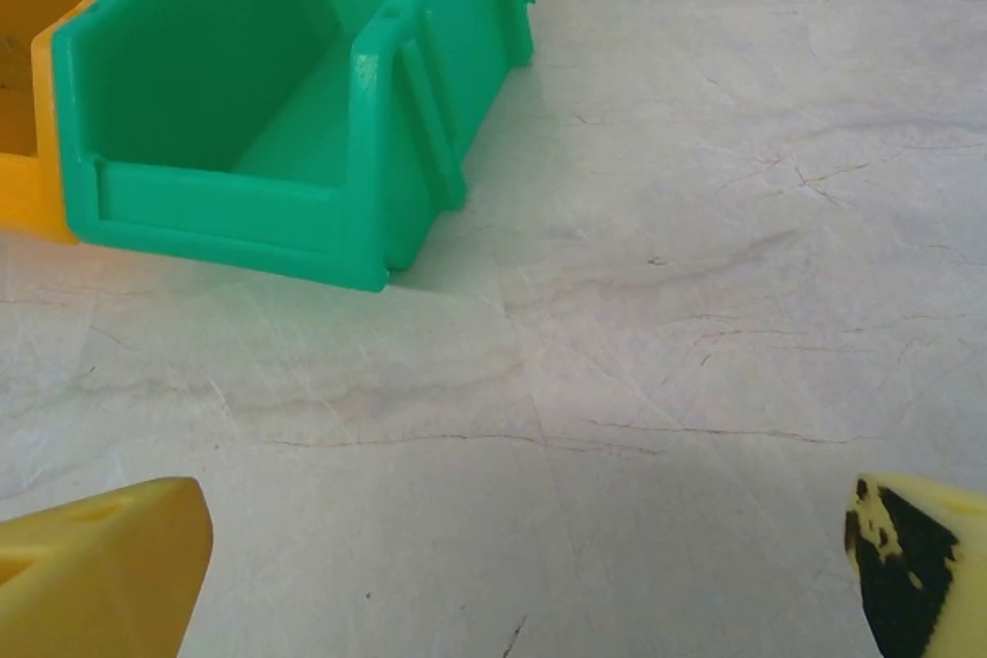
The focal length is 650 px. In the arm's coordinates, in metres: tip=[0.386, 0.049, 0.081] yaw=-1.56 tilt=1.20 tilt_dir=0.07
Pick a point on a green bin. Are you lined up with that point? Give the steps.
Green bin: pixel (274, 97)
Going straight down, the gripper lands at: (572, 626)
Error right in the picture: about -0.122 m
Error up in the picture: about 0.214 m
Picture right, in the arm's axes = (cos(yaw), sin(yaw)) = (cos(-1.56), sin(-1.56)) = (0.011, -1.000)
Picture up, in the arm's axes = (-sin(yaw), cos(yaw)) = (1.000, 0.011)
Move = error right * picture right + error up * picture up = -0.122 * (0.011, -1.000) + 0.214 * (1.000, 0.011) = (0.213, 0.124) m
Target = tip + move = (0.386, 0.049) + (0.213, 0.124) = (0.599, 0.173) m
Distance to move = sqrt(0.213^2 + 0.124^2) = 0.246 m
Lined up (within 0.02 m)? 0.246 >= 0.02, so no
